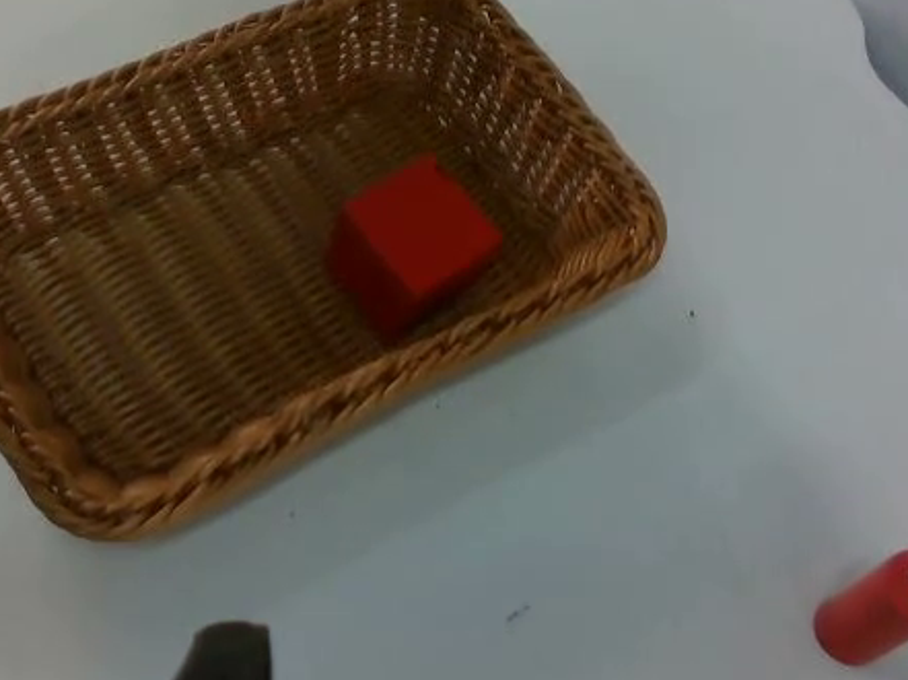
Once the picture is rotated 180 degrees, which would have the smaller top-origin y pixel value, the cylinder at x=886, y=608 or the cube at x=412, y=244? The cylinder
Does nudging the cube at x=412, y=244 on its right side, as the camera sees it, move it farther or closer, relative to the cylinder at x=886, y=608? Farther
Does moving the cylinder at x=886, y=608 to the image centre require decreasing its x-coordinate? Yes
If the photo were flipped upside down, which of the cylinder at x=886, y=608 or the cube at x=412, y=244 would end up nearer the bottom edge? The cube
